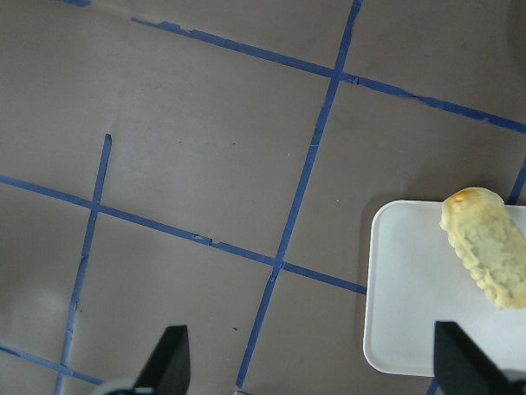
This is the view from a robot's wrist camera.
Prompt: If a hook dragged the plate located at x=420, y=286 horizontally until it lined up with the picture's centre, would it move left or right?
Response: Left.

Prompt: Suppose the lens faces south horizontally: is the plate located at x=420, y=286 more to the west or east of the image centre?
Response: West.

